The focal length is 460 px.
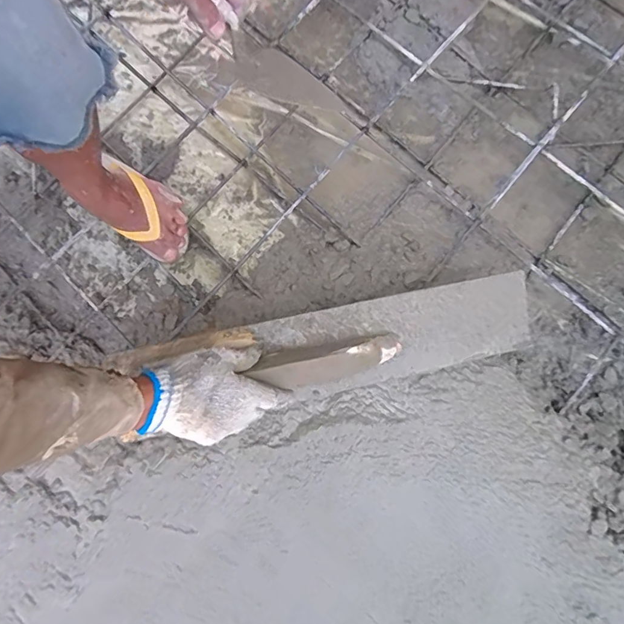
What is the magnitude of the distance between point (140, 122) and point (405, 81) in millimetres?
501

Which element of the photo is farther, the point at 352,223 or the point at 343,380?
the point at 352,223

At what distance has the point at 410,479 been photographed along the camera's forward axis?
68.5 cm

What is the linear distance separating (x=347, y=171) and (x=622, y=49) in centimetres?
54.7

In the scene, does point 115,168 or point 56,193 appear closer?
point 115,168

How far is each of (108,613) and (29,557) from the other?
137mm

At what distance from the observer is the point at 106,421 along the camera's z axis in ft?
1.380

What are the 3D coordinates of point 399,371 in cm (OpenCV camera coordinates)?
(11.8, 8.0, 65.4)

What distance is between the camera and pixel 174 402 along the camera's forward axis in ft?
1.567

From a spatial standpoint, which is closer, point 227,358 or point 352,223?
point 227,358

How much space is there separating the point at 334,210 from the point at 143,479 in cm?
53.1

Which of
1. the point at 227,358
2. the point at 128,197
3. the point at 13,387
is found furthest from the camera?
the point at 128,197

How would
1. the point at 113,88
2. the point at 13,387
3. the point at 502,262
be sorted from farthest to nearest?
the point at 502,262 > the point at 113,88 > the point at 13,387

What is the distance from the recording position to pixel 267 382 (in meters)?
0.548

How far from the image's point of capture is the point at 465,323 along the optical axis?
664mm

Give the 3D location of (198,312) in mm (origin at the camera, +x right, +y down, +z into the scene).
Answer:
(-190, -1, 763)

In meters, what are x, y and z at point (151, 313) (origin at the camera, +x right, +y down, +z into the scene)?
(-0.272, 0.001, 0.773)

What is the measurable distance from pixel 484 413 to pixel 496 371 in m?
0.066

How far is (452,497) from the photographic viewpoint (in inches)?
26.91

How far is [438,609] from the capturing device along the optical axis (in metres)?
0.664

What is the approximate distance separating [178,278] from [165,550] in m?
0.416

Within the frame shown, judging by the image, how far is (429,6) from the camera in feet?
2.873

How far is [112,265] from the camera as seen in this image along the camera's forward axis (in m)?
0.806
